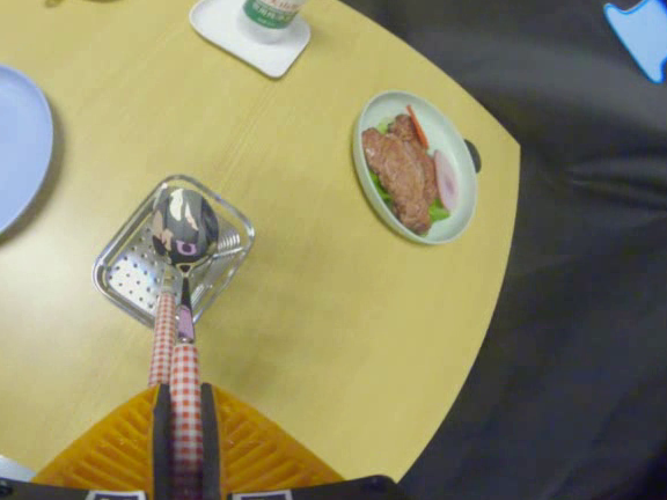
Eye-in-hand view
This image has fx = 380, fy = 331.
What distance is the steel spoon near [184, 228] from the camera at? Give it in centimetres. 20.5 cm.
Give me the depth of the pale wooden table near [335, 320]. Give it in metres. 0.401 m.
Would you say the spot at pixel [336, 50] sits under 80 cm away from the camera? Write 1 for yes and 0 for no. 1
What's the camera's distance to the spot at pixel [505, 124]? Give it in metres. 0.658 m.
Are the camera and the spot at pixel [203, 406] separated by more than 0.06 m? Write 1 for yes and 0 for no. 1
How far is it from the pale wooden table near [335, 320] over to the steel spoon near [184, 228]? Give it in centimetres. 23.7 cm.
